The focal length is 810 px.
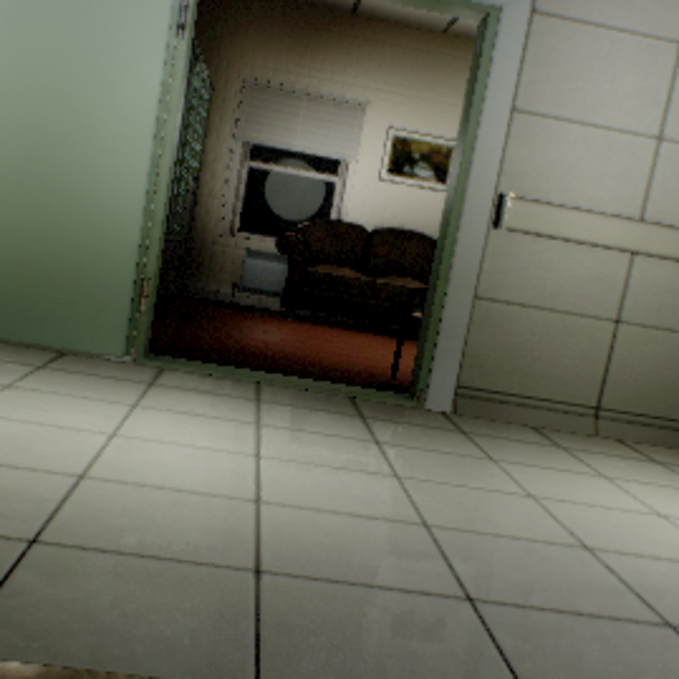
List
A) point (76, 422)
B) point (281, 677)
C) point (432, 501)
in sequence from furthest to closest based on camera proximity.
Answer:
point (76, 422), point (432, 501), point (281, 677)

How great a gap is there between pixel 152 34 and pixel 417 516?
275 centimetres

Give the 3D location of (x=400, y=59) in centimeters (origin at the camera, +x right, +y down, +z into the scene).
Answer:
(66, -306, 906)

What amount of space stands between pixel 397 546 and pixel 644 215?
9.67ft

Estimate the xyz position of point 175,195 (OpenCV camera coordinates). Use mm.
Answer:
(-1367, -1179, 6743)

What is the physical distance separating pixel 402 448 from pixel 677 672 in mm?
1730

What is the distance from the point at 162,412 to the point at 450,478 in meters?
1.16

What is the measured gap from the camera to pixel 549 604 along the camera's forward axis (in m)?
1.93

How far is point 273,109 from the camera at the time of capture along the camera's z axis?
8.95m

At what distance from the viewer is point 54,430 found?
8.75 ft

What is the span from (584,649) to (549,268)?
2916 millimetres

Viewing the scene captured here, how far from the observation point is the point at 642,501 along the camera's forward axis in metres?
3.15

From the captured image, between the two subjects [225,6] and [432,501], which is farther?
[225,6]

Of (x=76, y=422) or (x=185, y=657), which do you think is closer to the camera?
(x=185, y=657)

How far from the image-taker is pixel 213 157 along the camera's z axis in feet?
29.5

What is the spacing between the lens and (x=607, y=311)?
4.43m

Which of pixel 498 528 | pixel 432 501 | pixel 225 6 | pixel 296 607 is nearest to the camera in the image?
pixel 296 607

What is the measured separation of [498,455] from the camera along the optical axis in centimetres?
352

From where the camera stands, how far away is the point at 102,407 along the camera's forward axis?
3103 mm

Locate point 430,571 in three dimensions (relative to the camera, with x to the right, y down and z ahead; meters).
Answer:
(0.23, 0.58, 2.00)

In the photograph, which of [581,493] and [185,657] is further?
[581,493]

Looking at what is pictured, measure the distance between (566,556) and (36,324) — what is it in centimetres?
283

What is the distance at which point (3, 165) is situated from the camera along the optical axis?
3.88 m
